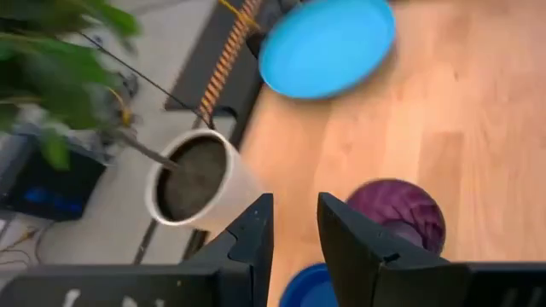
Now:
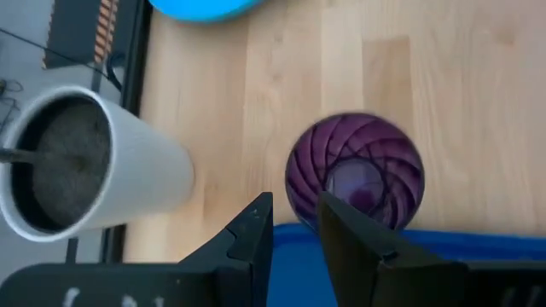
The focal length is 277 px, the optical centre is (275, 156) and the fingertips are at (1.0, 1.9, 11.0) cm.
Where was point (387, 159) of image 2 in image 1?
[427, 224]
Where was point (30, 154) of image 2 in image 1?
[175, 166]
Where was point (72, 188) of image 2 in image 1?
[191, 195]
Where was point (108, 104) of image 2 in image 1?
[231, 146]
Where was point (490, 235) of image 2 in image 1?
out of view
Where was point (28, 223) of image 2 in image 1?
[160, 211]
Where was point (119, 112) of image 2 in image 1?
[235, 153]
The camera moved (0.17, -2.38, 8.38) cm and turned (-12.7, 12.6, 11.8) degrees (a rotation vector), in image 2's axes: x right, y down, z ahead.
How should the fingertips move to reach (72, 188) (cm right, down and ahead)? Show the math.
In image 1: (191, 195)
Lens distortion: small
Without the rotation = (191, 195) rotated by (12.7, -12.6, -11.8) degrees = (125, 159)
Shift in x = 125 − 72 = 53 px
Pixels from centre = 125 − 275 = -150 px
Depth = (focal length × move right − pixels from centre × move ahead) / shift = (277 × 0.17 − (-150) × 8.38) / 53 = (47.09 − (-1257)) / 53 = 1304.09 / 53 = 24.6 cm
Right of the camera ≈ -18.3 cm
Down from the camera ≈ 2.8 cm
Offset = (right, down, depth) − fingertips = (-18.3, 2.8, 24.6) − (1.0, 1.9, 11.0) = (-19.3, 0.9, 13.6) cm
Between the fingers? no
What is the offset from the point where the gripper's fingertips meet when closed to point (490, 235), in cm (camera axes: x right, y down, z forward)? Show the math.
In image 1: out of view, so can't triangulate
Depth ≈ 22.2 cm
Right of the camera ≈ 17.5 cm
Down from the camera ≈ 6.4 cm
Offset = (right, down, depth) − fingertips = (17.5, 6.4, 22.2) − (1.0, 1.9, 11.0) = (16.5, 4.5, 11.2) cm
Between the fingers? no
